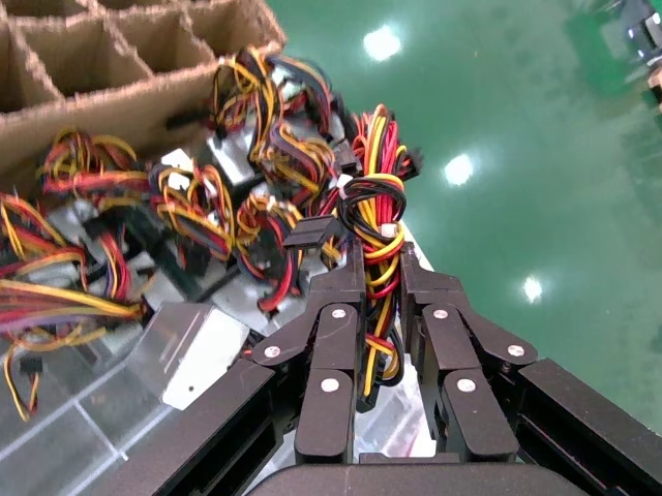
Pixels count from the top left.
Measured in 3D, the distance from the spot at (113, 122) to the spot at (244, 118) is 5.9 in.
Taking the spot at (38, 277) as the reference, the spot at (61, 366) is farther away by 4.5 in.
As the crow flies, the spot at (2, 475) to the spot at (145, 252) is 10.3 in.
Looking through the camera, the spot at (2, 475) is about 18.1 in away.
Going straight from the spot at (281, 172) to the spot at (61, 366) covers 13.1 in.
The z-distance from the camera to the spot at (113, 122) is 18.6 in.
